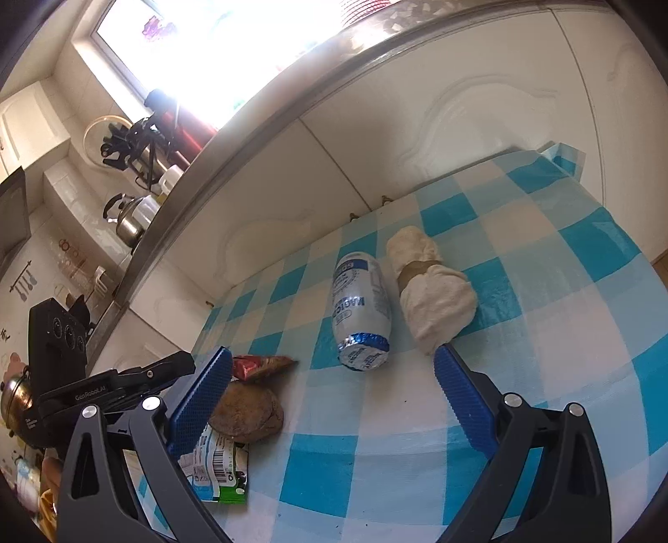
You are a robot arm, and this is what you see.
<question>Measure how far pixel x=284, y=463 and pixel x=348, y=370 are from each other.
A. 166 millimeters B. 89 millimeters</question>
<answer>B</answer>
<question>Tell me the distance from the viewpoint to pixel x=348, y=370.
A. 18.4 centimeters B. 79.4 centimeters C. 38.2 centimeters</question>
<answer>A</answer>
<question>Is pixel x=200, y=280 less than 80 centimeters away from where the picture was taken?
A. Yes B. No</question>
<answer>A</answer>
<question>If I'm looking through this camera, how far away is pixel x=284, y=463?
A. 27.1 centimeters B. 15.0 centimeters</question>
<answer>B</answer>
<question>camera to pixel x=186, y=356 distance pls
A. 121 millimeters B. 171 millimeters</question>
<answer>B</answer>
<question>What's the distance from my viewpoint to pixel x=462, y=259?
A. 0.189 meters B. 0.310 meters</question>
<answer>A</answer>
